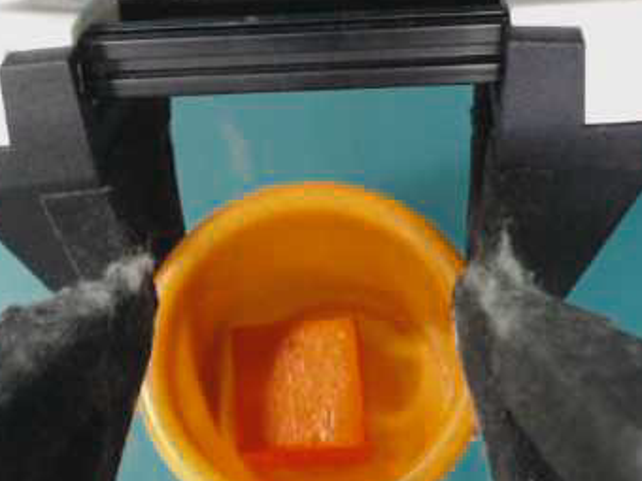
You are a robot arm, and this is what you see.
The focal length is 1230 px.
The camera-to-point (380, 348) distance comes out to 17.2 cm.
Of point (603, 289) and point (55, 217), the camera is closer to point (55, 217).
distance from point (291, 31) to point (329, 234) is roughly 3.1 cm
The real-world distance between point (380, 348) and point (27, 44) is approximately 6.3 cm.
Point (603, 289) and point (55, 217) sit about 16.2 cm from each other.
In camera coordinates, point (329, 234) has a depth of 16.8 cm.
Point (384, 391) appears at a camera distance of 17.0 cm.
